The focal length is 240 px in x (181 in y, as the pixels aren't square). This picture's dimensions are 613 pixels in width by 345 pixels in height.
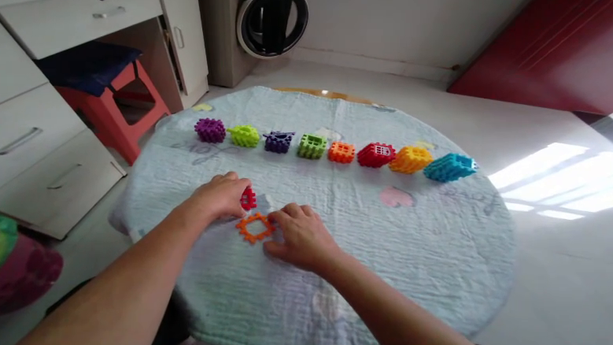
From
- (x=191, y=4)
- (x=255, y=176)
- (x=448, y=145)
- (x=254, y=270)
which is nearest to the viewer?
(x=254, y=270)

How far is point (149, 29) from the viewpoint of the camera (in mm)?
703

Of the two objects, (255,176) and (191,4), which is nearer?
(255,176)

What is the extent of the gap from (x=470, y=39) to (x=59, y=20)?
7.188 feet

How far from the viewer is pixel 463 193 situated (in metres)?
0.604

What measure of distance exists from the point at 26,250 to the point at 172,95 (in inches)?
33.42

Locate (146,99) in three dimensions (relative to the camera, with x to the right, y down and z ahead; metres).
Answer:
(-0.679, -0.404, 0.911)

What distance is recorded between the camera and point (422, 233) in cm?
51.2

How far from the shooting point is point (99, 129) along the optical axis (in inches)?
28.23

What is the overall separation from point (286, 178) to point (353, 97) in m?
1.559

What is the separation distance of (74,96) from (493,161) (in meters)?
2.499

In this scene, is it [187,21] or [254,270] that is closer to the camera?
[254,270]

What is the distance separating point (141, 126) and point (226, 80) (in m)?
0.663

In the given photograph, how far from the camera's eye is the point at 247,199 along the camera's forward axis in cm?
46.7

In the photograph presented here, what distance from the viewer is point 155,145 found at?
19.70 inches

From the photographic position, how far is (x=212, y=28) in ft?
3.253

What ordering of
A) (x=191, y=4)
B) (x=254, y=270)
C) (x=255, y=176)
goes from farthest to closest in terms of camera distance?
(x=191, y=4) → (x=255, y=176) → (x=254, y=270)

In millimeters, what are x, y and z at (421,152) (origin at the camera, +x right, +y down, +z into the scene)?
(244, -63, 559)

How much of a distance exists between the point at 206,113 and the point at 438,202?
0.605 m

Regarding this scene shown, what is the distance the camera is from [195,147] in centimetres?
51.6

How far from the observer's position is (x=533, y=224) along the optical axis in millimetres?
1197

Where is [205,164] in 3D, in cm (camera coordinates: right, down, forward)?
(-21.5, -2.1, 49.7)

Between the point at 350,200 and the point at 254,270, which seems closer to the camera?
the point at 254,270
